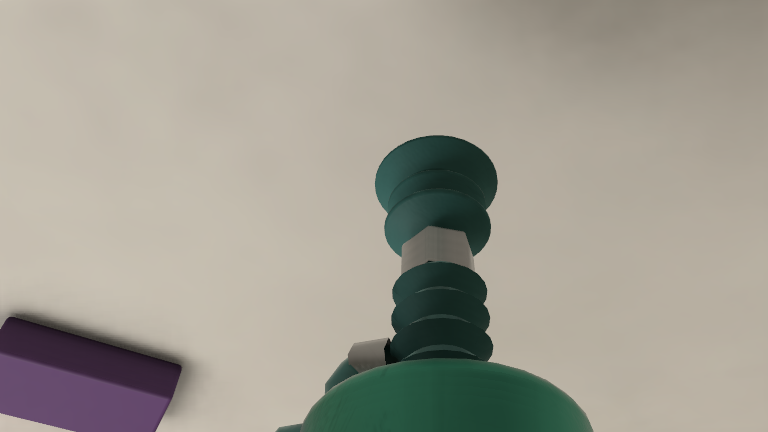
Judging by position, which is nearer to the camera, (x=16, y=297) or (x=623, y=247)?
(x=623, y=247)

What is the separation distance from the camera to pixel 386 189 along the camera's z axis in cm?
12.2

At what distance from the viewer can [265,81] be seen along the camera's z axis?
17.4 cm

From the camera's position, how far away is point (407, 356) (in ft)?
0.291

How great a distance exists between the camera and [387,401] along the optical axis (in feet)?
0.224

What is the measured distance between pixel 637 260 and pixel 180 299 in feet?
0.577

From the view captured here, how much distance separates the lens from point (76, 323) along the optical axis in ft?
0.848

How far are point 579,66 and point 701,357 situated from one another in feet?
0.516

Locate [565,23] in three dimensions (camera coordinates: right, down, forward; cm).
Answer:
(4.7, -5.0, 15.9)

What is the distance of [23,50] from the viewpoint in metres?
0.171

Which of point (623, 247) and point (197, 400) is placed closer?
point (623, 247)

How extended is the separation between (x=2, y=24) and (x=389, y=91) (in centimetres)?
10.7

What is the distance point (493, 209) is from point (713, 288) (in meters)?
0.094

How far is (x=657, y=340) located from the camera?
0.820ft

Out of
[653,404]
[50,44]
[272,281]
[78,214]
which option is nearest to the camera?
[50,44]

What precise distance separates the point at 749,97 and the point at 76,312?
10.09 inches

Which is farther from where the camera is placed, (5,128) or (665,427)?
(665,427)

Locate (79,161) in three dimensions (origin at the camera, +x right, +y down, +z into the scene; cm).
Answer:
(-9.9, -1.8, 19.7)

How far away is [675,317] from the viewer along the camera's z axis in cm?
23.9

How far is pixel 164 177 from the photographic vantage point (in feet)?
0.658

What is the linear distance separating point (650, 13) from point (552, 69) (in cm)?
2.7

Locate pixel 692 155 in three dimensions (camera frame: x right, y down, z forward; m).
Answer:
(0.094, -0.019, 0.186)

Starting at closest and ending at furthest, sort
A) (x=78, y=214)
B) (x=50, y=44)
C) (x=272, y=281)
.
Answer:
(x=50, y=44) → (x=78, y=214) → (x=272, y=281)
